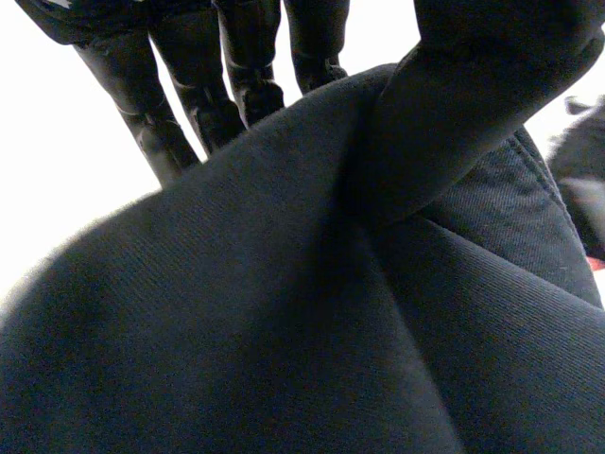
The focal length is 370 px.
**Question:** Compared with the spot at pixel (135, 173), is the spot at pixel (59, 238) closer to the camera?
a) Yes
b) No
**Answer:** a

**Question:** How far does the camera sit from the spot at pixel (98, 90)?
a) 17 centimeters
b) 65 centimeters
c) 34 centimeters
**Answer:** b

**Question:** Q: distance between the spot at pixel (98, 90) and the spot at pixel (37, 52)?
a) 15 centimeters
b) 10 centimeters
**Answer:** b

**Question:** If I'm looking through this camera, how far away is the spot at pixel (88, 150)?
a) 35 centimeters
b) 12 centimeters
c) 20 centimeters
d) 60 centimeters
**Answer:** d

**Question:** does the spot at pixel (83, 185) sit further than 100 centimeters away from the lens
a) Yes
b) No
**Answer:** b

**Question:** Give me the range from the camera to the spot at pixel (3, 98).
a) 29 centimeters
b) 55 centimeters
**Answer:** b

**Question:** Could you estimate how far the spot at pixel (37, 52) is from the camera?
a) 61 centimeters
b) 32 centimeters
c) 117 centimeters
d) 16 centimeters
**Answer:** a

